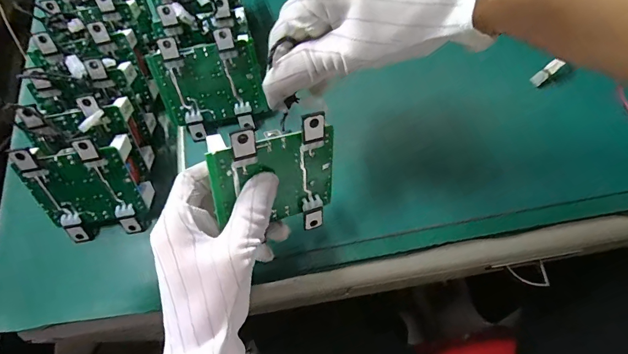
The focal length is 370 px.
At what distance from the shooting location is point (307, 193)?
0.934 feet

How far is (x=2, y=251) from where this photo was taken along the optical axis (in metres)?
0.34

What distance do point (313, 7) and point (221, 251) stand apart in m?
0.15

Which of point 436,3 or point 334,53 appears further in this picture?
point 334,53

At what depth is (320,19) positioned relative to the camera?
0.21 m

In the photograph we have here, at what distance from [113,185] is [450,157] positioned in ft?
1.00

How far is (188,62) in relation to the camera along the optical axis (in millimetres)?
334

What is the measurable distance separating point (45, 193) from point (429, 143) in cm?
34.2

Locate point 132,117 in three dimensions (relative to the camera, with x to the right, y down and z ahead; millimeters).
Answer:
(-164, -54, 338)

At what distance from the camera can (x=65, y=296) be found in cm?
37.3

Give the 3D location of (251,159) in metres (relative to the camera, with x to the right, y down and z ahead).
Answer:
(-0.040, -0.011, 0.240)

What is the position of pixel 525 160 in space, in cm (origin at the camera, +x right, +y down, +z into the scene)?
(20.1, -1.5, 35.5)

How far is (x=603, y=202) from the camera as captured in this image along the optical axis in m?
0.34

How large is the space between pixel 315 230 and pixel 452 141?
0.16m

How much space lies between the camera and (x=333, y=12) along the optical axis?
20.5cm

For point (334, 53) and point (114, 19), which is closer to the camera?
point (334, 53)

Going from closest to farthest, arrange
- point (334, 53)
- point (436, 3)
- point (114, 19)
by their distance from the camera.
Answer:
1. point (436, 3)
2. point (334, 53)
3. point (114, 19)

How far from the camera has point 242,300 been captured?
238mm

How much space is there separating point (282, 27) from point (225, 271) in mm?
150

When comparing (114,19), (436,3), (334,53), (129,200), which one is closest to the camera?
(436,3)

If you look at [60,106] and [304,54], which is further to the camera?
[60,106]

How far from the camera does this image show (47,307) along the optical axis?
0.36 m

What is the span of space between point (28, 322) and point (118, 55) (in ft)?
0.84
